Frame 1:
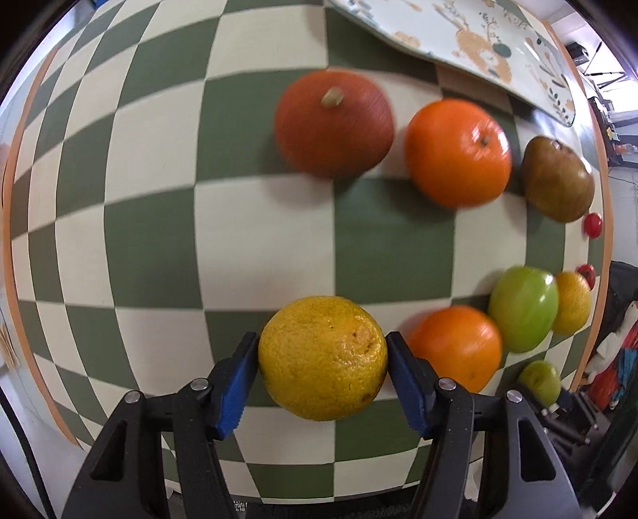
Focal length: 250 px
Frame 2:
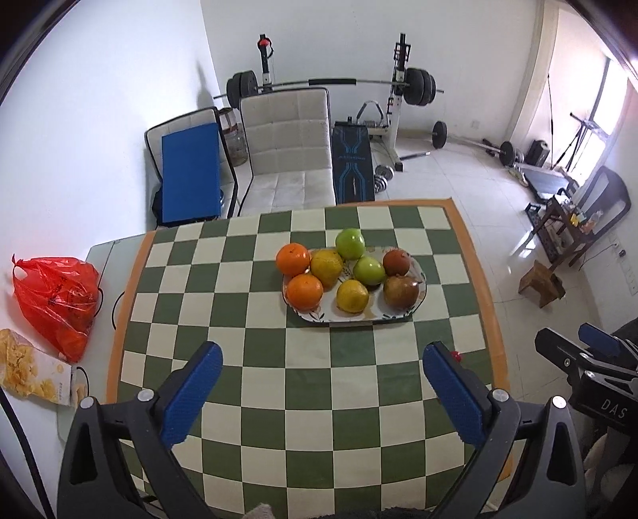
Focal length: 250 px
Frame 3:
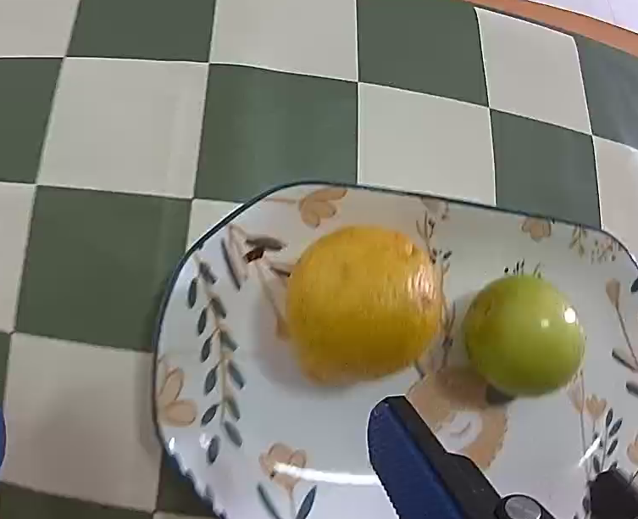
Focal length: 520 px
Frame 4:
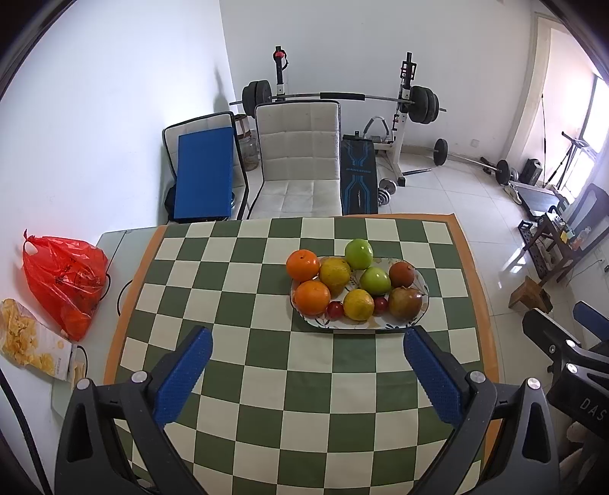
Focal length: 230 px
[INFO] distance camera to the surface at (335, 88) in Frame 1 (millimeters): 70
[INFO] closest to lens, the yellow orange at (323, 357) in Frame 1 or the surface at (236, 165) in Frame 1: yellow orange at (323, 357) in Frame 1
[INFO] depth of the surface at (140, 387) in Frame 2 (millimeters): 370
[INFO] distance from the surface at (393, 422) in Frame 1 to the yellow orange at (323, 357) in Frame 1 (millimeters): 115
